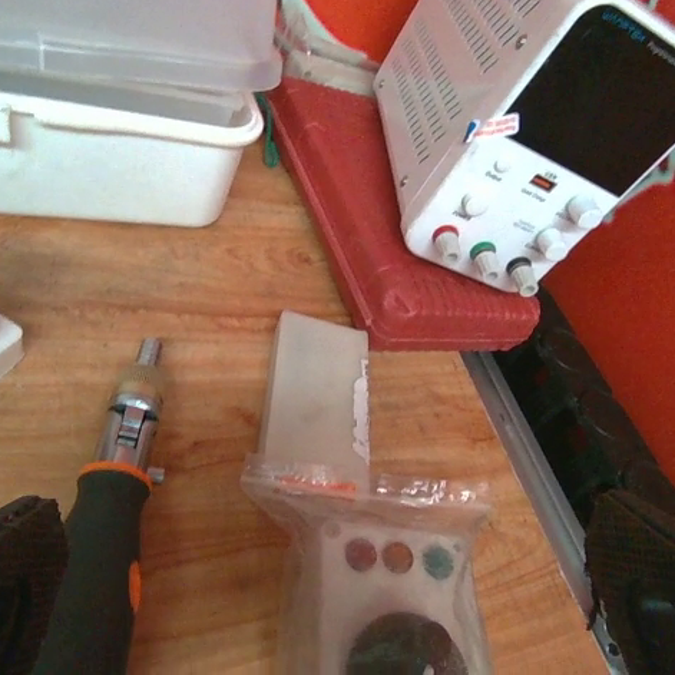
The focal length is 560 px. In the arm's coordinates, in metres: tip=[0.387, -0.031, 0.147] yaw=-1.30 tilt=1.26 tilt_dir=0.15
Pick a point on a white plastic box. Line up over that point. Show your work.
White plastic box: at (17, 102)
Spot straight below the gripper: below the image
Offset right in the image: about -0.122 m
Offset up in the image: about 0.189 m
Image right, in the arm's axes = (cos(yaw), sin(yaw)) = (cos(-1.30), sin(-1.30)) = (0.267, -0.964)
Image up, in the arm's axes = (-sin(yaw), cos(yaw)) = (0.964, 0.267)
Move = offset right * image right + offset up * image up = -0.122 * (0.267, -0.964) + 0.189 * (0.964, 0.267) = (0.150, 0.168) m
Target = tip + move = (0.387, -0.031) + (0.150, 0.168) = (0.537, 0.137) m
Length of the move = sqrt(0.150^2 + 0.168^2) = 0.225 m
Lined up before moving (within 0.02 m)? 0.225 >= 0.02, so no
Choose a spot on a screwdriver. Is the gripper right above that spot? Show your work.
Screwdriver: at (91, 625)
Spot straight below the gripper: below the image
Offset right in the image: about -0.036 m
Offset up in the image: about 0.005 m
Image right, in the arm's axes = (cos(yaw), sin(yaw)) = (cos(-1.30), sin(-1.30)) = (0.267, -0.964)
Image up, in the arm's axes = (-sin(yaw), cos(yaw)) = (0.964, 0.267)
Move = offset right * image right + offset up * image up = -0.036 * (0.267, -0.964) + 0.005 * (0.964, 0.267) = (-0.005, 0.036) m
Target = tip + move = (0.387, -0.031) + (-0.005, 0.036) = (0.382, 0.005) m
Length of the move = sqrt((-0.005)^2 + 0.036^2) = 0.036 m
Lined up (within 0.02 m)? 0.036 >= 0.02, so no
